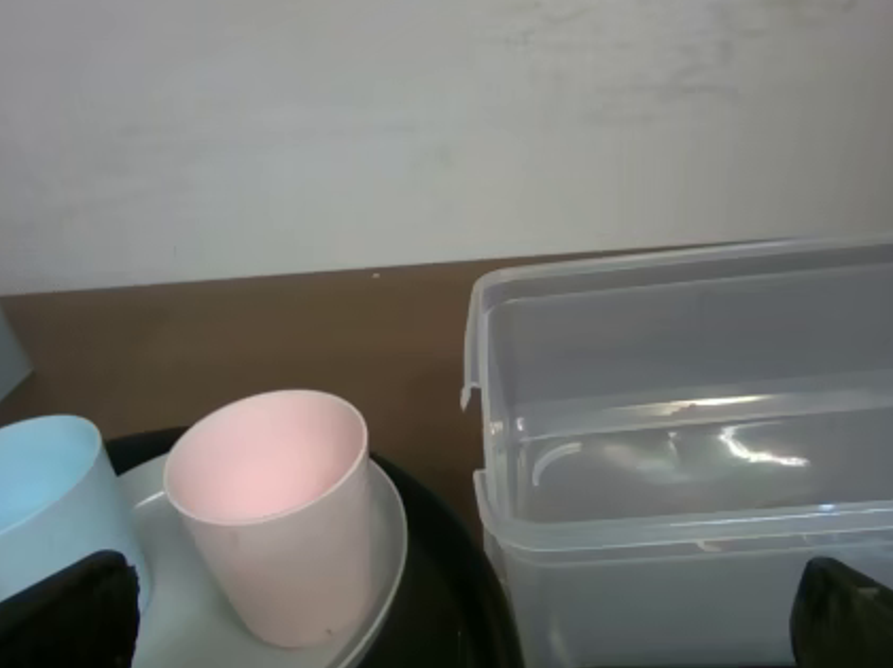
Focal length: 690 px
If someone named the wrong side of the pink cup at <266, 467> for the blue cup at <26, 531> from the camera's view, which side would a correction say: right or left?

Left.

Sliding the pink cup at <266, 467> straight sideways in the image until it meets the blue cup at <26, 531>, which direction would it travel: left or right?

Left.

